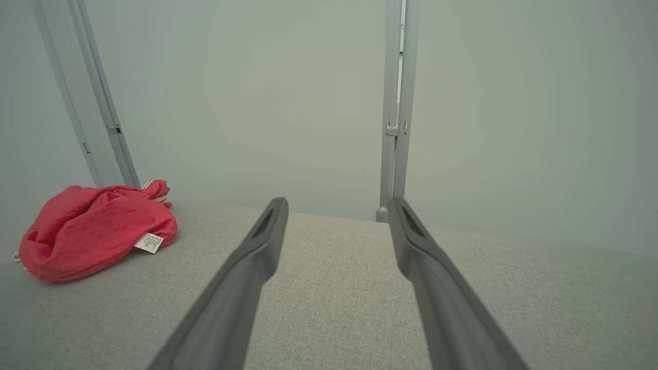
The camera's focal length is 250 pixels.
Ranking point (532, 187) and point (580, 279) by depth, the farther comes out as point (532, 187).
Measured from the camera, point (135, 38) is 71.1 centimeters away.
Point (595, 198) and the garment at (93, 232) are 92.8 centimeters apart.
